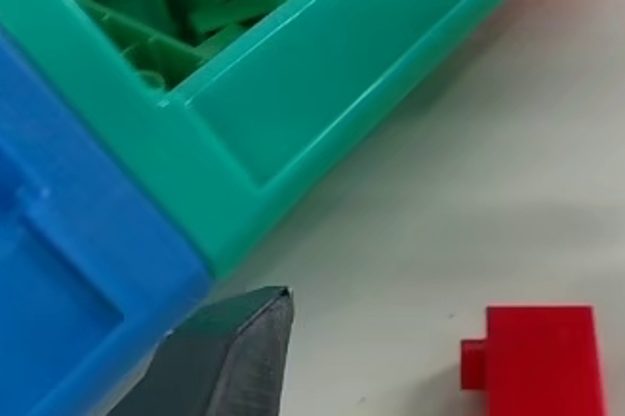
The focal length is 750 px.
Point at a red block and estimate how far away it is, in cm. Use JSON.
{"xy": [542, 407], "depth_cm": 12.3}
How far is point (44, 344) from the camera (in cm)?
11.2
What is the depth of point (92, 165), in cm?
11.8
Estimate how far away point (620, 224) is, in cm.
16.7
